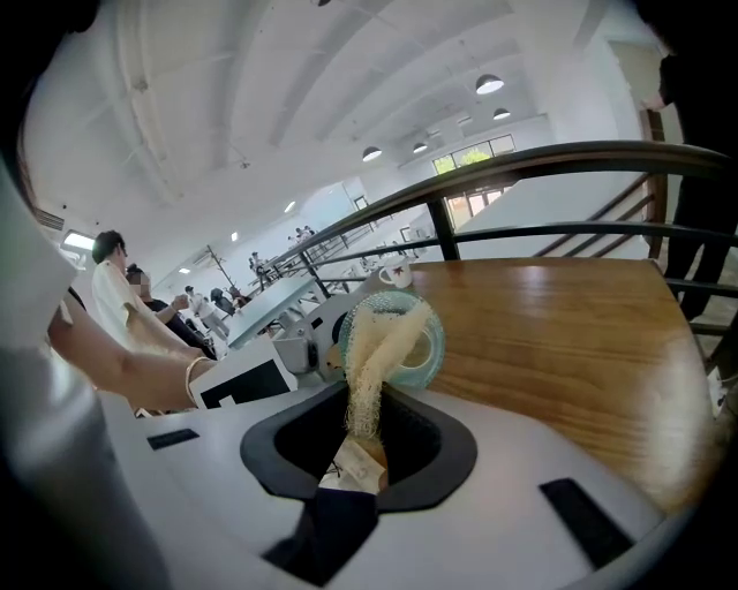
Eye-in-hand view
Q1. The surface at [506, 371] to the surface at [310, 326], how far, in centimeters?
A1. 29.8 centimeters

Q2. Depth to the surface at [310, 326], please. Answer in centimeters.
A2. 15.3 centimeters

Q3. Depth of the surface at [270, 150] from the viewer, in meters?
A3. 2.528 meters

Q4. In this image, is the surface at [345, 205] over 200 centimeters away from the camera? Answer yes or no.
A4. yes

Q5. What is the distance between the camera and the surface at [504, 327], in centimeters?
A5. 28.3 centimeters

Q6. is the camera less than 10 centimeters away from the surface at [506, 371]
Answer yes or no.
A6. no

